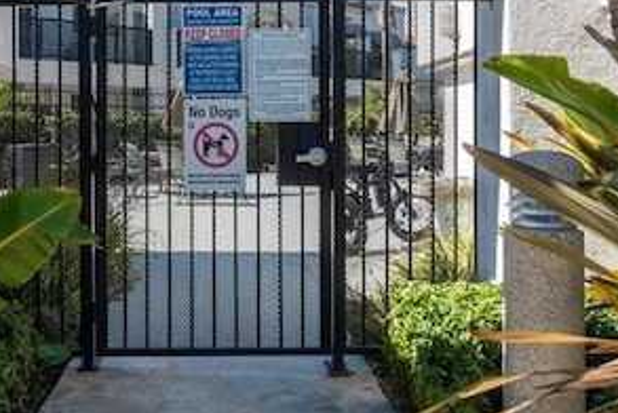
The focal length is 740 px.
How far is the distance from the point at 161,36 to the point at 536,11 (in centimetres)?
1483

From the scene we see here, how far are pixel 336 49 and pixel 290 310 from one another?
2.74m

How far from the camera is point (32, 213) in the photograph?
333cm

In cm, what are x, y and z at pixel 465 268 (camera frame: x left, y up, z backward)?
(-119, -47, -619)

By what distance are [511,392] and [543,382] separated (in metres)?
0.15

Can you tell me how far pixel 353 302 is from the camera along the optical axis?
22.9ft

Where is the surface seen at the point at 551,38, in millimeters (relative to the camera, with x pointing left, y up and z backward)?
(-1542, 1097, -5015)

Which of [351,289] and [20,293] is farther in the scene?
[351,289]

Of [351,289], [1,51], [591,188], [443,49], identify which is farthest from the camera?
[1,51]

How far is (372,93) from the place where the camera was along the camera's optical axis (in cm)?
1435

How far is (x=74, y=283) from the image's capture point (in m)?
5.75

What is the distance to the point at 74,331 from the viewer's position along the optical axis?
18.3ft

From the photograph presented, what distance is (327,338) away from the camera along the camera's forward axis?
5.42 meters

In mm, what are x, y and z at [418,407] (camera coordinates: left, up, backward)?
(-546, -1037, -4174)

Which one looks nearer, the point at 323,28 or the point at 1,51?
the point at 323,28

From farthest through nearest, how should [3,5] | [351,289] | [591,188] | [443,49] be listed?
[443,49] > [351,289] > [3,5] > [591,188]

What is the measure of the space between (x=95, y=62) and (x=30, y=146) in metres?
3.41

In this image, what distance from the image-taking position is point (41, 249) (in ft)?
11.3

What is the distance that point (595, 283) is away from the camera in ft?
9.93

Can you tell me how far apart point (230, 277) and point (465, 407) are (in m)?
4.67

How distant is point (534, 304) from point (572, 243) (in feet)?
1.06

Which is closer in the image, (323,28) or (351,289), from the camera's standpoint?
(323,28)

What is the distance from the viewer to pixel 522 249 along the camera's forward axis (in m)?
3.63
